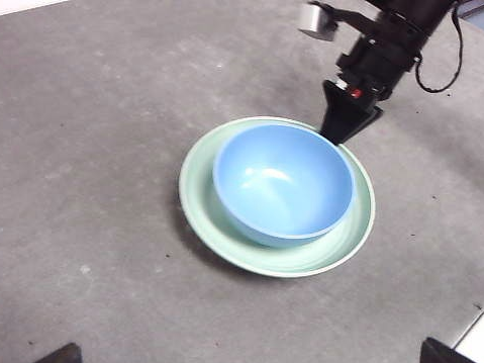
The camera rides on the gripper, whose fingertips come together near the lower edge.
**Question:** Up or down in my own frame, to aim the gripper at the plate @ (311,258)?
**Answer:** down

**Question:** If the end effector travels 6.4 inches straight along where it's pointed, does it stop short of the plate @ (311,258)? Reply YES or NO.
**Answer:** YES

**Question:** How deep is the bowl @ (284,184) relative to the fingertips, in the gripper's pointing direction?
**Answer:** 41.5 centimetres

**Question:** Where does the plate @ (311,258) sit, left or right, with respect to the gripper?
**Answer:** right

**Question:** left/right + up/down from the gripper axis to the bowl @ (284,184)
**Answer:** 3.5 centimetres right, 5.1 centimetres down

